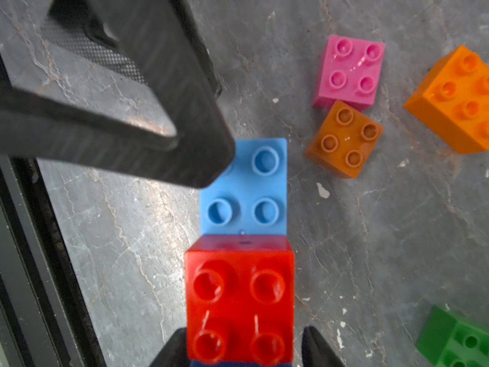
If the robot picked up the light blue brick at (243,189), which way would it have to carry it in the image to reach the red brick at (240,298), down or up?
down
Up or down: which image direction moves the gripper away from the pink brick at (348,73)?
down
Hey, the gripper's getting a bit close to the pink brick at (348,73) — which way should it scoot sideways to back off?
left
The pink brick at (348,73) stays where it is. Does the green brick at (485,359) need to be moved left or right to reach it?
left
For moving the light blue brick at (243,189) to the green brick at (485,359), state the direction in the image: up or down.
down
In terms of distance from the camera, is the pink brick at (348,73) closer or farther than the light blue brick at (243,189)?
farther
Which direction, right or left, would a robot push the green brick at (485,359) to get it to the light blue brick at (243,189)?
left
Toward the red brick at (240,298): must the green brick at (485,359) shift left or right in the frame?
left
